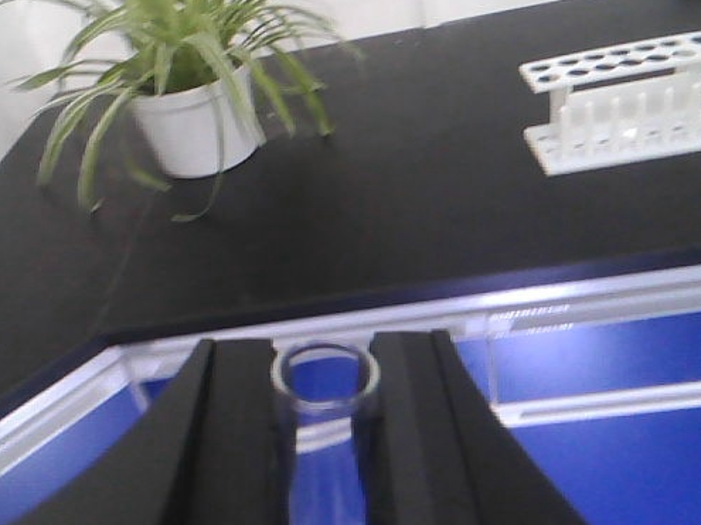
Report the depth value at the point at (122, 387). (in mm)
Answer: 752 mm
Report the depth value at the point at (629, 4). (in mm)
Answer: 1147 mm
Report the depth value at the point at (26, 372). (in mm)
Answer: 657 mm
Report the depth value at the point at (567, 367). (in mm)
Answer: 765 mm
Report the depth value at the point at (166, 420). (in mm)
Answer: 93 mm
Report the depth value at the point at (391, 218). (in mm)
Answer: 757 mm
